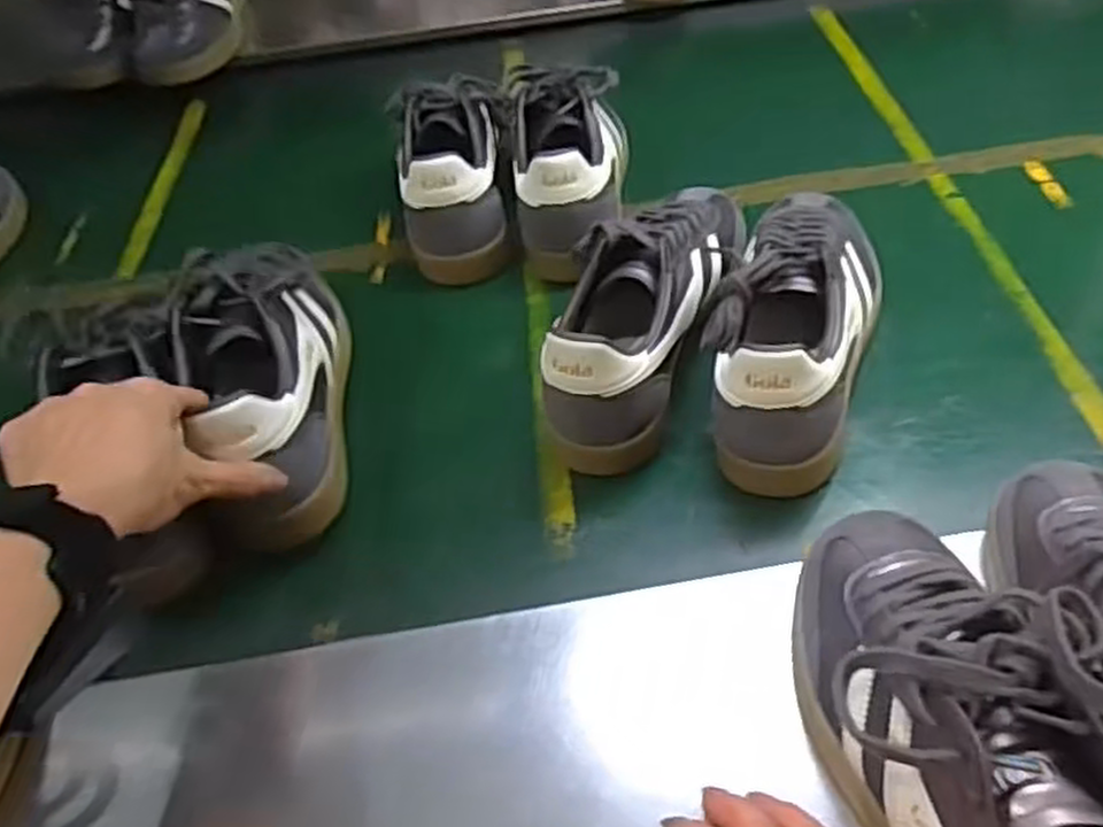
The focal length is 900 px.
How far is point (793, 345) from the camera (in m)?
0.548
